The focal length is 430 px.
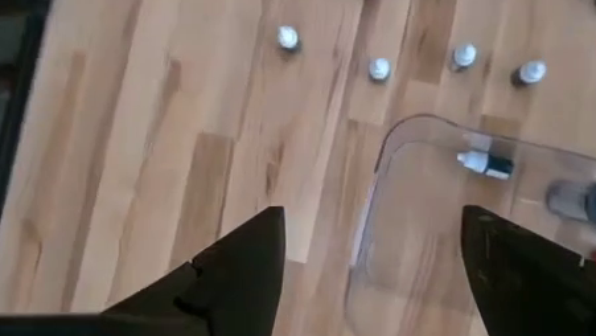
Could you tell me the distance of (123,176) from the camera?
0.46 meters

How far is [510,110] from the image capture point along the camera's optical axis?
1.274ft

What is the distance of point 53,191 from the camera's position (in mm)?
473

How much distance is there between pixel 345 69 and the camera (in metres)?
0.42

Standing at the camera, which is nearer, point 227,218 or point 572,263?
point 572,263

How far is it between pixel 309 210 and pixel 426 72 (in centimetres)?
17.6

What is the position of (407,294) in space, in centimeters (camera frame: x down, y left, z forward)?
(12.0, -10.5, 40.7)

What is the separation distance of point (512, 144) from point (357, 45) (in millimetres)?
176

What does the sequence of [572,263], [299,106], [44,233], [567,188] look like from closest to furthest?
1. [572,263]
2. [567,188]
3. [299,106]
4. [44,233]

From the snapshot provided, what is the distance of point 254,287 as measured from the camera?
8.1 cm

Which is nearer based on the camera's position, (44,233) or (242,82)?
(242,82)

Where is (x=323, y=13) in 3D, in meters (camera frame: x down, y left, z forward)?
(-0.151, -0.025, 0.417)

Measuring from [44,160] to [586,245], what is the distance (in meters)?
0.55

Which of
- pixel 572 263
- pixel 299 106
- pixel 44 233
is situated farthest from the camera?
pixel 44 233

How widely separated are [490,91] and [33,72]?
469 millimetres

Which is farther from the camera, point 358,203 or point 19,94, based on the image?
point 19,94

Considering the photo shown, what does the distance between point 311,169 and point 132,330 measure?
0.38m

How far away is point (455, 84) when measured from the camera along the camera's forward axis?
1.302ft

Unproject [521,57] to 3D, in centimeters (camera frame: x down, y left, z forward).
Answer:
(-10.5, -21.2, 38.5)

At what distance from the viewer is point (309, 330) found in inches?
16.84

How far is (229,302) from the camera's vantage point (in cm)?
6.8

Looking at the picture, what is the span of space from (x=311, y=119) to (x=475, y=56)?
169 mm

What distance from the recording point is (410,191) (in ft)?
1.33
